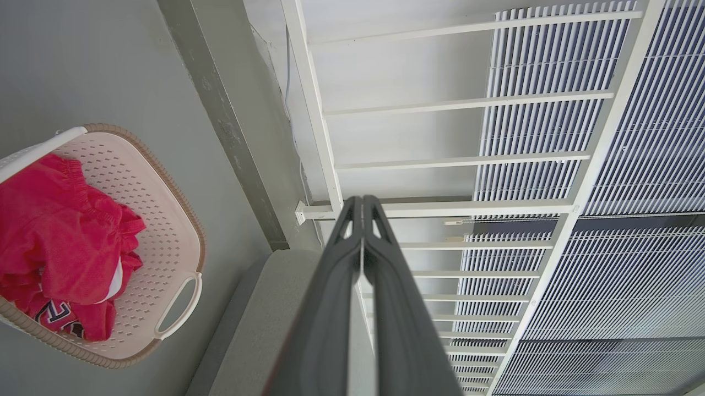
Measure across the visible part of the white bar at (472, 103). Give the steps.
Real span ≈ 76.9 cm
Edges: (323, 114), (613, 93)
Span in pixels = √((613 − 323)² + (114 − 93)²) = 291 px
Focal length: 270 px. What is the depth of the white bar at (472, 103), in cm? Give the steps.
Depth = focal length × real span ÷ span in pixels = 270 × 76.9 ÷ 291 = 71.4 cm
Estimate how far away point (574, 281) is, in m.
1.147
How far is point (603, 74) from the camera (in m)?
0.665
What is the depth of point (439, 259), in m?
1.240
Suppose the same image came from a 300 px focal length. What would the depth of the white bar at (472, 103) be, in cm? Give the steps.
Depth = focal length × real span ÷ span in pixels = 300 × 76.9 ÷ 291 = 79.3 cm
